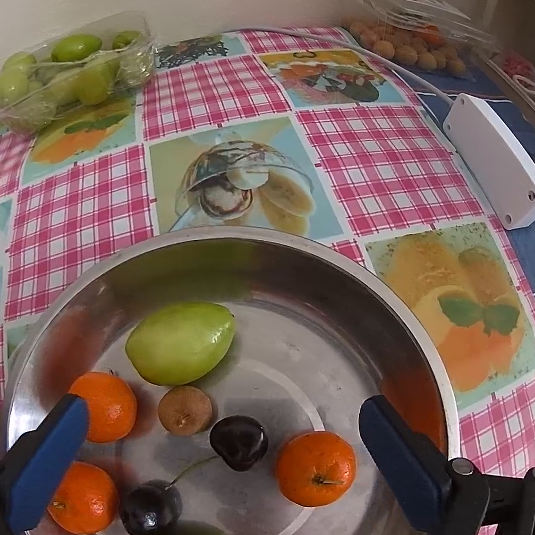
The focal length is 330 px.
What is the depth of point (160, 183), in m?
0.222
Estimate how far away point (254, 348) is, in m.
0.174
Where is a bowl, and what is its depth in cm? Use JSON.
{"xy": [322, 256], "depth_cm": 15.4}
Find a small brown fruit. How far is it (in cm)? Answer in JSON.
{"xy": [186, 408], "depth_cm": 14.7}
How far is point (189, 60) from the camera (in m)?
0.288
